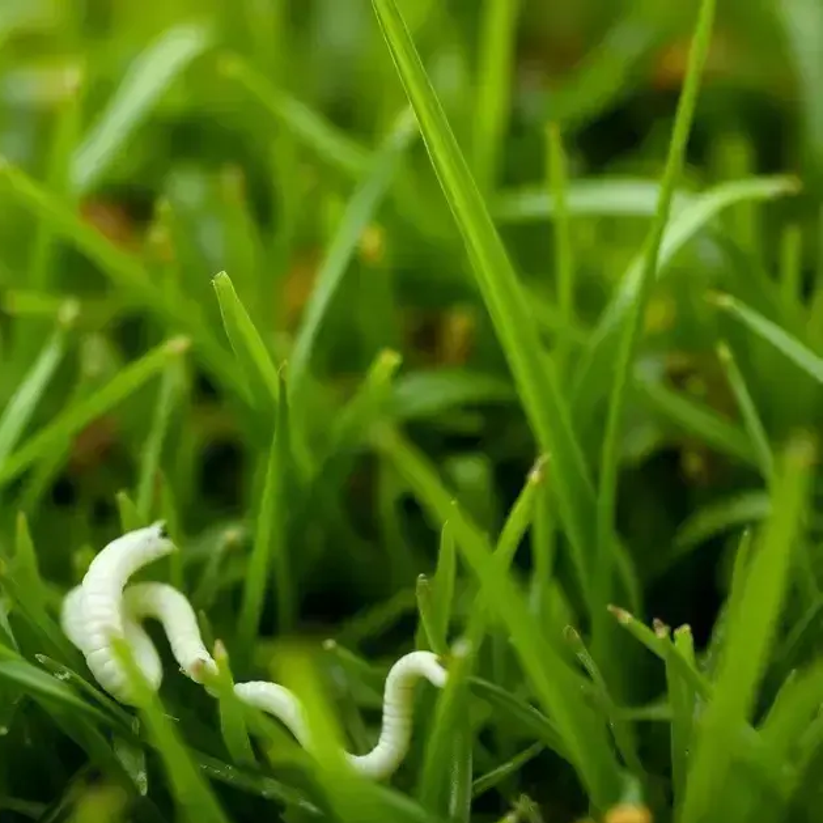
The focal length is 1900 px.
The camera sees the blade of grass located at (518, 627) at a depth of 15.9 cm.
